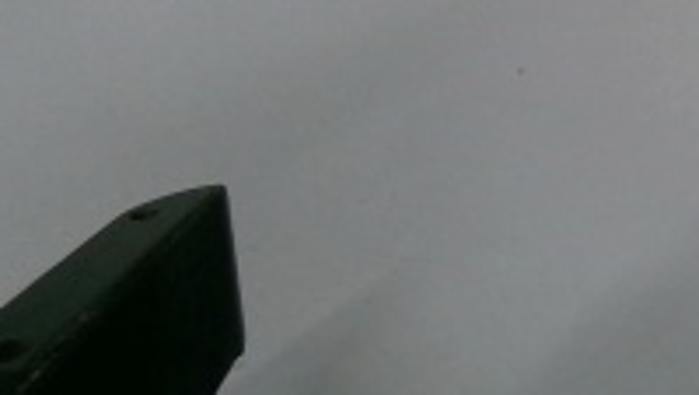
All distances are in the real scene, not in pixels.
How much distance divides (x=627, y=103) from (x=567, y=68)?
0.54 inches

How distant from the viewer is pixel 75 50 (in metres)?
0.161

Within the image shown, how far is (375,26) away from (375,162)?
0.033 m

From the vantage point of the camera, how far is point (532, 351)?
0.117 m

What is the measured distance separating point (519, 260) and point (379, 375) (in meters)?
0.030

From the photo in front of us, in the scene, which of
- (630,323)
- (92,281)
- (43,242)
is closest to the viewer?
(92,281)

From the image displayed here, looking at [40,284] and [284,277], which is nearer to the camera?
[40,284]

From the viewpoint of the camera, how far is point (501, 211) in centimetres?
13.0

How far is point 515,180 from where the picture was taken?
0.133 meters

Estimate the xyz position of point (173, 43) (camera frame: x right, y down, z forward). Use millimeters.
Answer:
(-34, -31, 159)

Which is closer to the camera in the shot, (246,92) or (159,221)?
(159,221)

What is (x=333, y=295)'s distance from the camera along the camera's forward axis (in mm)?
127

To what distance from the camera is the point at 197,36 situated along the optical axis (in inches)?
6.28

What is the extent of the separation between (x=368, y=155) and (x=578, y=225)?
40 millimetres

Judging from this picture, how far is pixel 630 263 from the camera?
0.122 m

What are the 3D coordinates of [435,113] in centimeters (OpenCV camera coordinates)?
(1.6, -1.6, 14.2)

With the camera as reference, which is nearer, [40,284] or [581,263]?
[40,284]

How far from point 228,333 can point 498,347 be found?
0.045 m

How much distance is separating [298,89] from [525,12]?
4.9cm

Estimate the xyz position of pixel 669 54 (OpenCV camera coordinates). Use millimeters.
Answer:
(64, -29, 143)

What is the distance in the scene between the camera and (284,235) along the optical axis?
134mm

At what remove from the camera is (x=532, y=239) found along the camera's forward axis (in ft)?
0.416

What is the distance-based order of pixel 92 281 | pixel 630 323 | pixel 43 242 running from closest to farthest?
pixel 92 281, pixel 630 323, pixel 43 242
